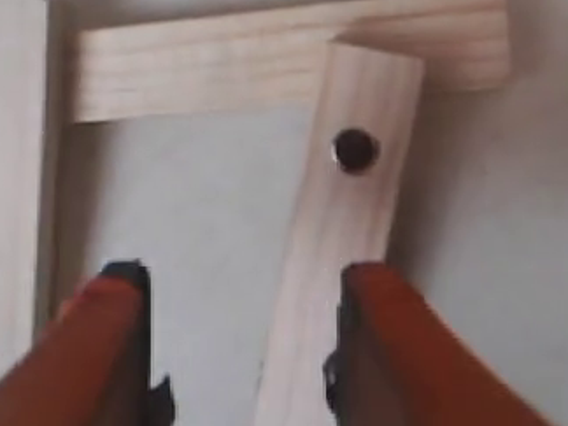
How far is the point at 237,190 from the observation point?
0.166 metres

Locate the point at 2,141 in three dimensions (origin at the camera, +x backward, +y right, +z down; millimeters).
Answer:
(-162, -53, -14)

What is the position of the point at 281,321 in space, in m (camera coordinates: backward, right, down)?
(-0.168, -0.001, 0.020)

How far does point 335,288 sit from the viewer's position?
163 millimetres

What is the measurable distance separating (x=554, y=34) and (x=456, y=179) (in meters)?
0.030

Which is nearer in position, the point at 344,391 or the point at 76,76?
the point at 344,391

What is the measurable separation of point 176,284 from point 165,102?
37 millimetres

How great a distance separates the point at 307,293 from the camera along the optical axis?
165mm

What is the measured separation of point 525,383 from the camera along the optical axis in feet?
0.523

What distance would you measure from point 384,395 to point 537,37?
80mm

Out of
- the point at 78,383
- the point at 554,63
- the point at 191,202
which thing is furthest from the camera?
the point at 191,202

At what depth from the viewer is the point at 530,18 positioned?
14.9 centimetres

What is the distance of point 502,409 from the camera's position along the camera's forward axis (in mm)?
85

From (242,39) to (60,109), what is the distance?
0.126 ft

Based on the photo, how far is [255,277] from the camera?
0.168 m

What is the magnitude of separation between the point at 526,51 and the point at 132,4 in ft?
0.246

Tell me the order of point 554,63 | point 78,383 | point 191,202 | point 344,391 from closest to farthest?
1. point 78,383
2. point 344,391
3. point 554,63
4. point 191,202

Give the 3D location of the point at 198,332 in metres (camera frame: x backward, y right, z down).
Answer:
(-0.173, -0.017, 0.023)

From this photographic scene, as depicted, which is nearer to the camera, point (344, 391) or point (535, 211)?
point (344, 391)

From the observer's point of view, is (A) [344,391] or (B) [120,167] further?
(B) [120,167]

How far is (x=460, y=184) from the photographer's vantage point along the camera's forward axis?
0.513 ft

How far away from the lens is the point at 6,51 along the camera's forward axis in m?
0.158
